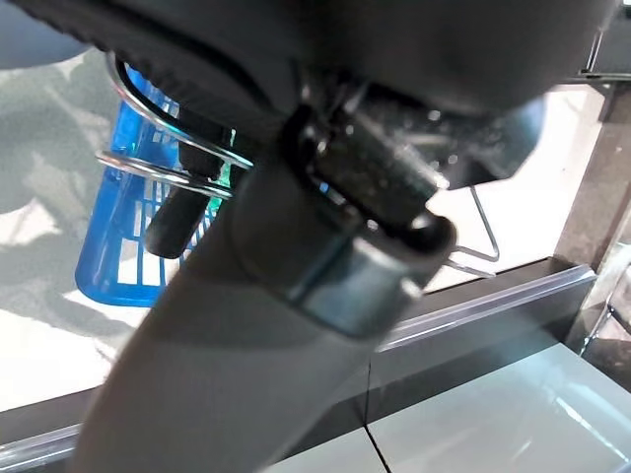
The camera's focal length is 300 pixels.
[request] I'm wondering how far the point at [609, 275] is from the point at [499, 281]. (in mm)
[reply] They're about 408mm apart.
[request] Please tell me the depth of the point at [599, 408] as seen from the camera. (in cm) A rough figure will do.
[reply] Estimated at 87cm.
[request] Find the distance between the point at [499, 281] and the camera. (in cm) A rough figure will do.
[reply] 95cm or so.
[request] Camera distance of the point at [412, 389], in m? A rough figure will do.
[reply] Roughly 0.88m from the viewpoint.
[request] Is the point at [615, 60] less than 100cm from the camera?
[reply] Yes.
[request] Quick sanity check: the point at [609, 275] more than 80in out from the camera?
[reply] No.
